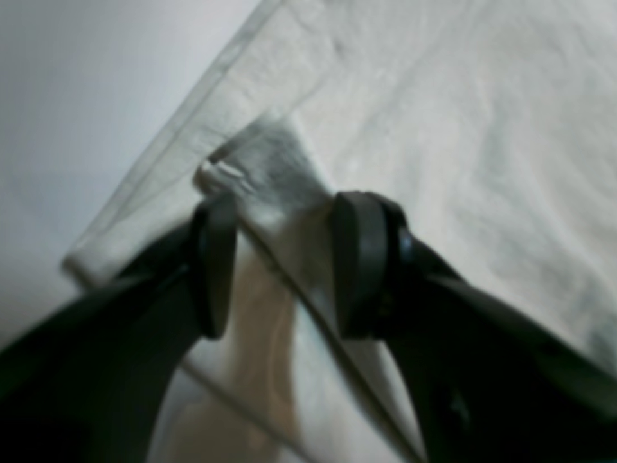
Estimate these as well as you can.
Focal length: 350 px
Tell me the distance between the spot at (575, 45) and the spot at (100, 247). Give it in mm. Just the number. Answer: 269
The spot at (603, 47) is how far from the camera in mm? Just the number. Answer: 213
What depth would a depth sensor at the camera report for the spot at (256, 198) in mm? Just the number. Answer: 138
